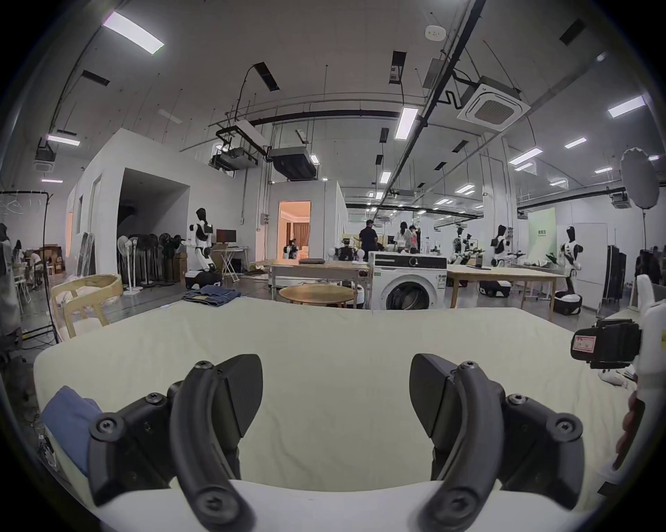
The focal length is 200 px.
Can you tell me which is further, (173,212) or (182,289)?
(173,212)

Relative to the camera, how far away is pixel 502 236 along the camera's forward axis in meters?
3.135

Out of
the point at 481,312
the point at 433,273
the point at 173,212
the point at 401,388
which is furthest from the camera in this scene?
the point at 173,212

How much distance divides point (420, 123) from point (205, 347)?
4760 millimetres

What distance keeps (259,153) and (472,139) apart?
753.7cm

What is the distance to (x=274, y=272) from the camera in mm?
1672

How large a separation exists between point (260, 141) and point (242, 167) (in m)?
1.883

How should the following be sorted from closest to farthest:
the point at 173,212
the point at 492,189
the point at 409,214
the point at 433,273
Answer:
the point at 433,273
the point at 173,212
the point at 492,189
the point at 409,214

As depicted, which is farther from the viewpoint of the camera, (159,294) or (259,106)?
(259,106)

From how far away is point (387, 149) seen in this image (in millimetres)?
7106

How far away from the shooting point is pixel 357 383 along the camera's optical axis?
399 mm

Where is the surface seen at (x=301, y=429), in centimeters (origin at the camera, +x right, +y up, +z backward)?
(-5.3, -27.6, -25.7)

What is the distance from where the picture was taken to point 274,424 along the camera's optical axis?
261mm

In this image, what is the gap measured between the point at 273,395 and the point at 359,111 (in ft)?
14.474

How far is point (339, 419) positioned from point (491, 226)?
7.161m

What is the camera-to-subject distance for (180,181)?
3.408m

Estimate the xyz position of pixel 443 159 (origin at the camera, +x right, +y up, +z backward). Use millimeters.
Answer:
(4979, 4836, -7161)

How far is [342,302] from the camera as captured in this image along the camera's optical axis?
167.6 cm

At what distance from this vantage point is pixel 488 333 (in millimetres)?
610

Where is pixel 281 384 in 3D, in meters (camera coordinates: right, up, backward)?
(-0.113, -0.262, -0.377)

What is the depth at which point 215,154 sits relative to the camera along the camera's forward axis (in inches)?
176.62

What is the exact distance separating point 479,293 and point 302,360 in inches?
191.52

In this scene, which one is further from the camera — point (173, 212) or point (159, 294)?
point (173, 212)
